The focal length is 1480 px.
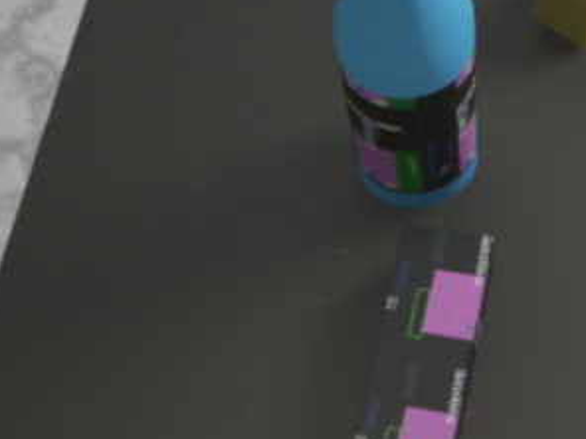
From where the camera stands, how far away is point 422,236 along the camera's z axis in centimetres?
73.4

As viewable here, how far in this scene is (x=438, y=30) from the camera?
67.0 cm

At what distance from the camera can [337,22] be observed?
0.69 metres

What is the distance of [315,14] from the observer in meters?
0.85
